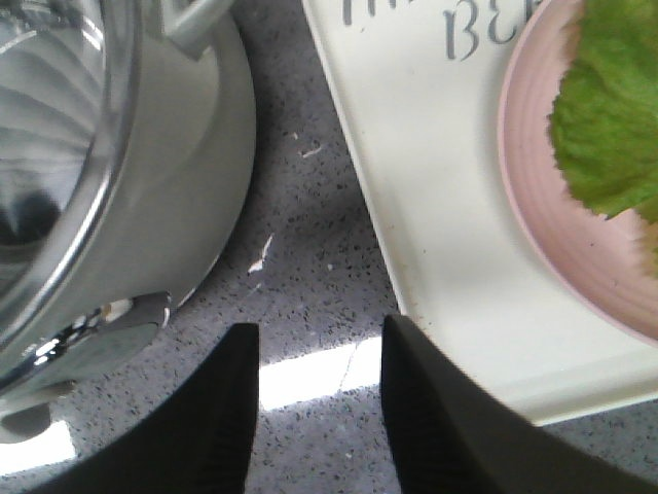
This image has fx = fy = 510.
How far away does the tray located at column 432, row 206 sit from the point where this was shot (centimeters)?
That's 25.8 centimeters.

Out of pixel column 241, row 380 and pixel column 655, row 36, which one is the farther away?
Pixel column 655, row 36 is the more distant one.

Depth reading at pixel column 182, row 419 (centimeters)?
The depth is 7.7 centimeters.

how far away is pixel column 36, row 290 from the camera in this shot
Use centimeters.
It's about 15.3 centimeters away.

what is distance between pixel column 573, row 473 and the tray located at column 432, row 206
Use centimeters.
Approximately 20.3 centimeters.

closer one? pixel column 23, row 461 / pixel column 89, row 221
Pretty sure it's pixel column 89, row 221.

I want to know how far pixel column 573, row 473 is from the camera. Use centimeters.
Roughly 6.1 centimeters from the viewpoint.

